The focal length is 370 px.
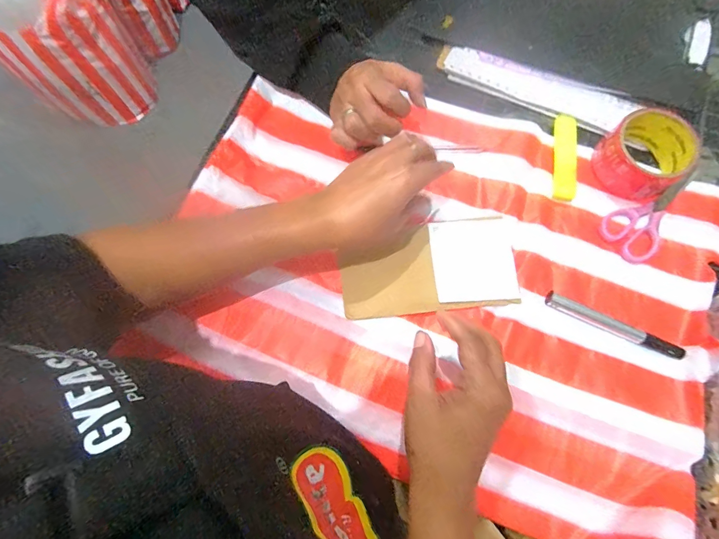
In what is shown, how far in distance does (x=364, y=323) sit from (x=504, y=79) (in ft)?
1.191

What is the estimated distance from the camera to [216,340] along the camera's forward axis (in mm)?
379

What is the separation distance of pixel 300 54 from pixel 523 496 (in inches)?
28.69

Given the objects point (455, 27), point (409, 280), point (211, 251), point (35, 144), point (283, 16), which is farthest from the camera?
point (35, 144)

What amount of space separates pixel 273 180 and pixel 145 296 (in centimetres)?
20.0

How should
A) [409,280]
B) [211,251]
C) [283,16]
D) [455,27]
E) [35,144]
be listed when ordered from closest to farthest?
[211,251] < [409,280] < [283,16] < [455,27] < [35,144]

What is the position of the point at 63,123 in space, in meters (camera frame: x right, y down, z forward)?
(-1.198, -0.593, 1.518)

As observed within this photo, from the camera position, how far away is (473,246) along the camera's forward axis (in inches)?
16.24

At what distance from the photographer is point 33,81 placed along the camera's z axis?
134.8 cm

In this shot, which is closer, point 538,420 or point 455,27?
point 538,420

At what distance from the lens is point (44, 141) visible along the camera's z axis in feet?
5.234

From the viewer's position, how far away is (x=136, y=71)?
1424 millimetres

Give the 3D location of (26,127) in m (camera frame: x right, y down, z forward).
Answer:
(-1.396, -0.596, 1.569)

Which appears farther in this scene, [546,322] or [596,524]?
[546,322]

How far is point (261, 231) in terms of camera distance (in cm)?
31.8

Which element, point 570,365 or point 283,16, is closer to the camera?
point 570,365

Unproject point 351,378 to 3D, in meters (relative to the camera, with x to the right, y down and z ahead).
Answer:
(-0.008, 0.107, 0.368)

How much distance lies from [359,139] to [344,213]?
0.377ft

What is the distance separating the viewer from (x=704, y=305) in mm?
383

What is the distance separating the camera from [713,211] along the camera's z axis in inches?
16.72

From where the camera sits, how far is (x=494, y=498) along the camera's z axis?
33.9 cm

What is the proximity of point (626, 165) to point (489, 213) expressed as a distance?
5.97 inches

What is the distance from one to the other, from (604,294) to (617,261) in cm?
4.1
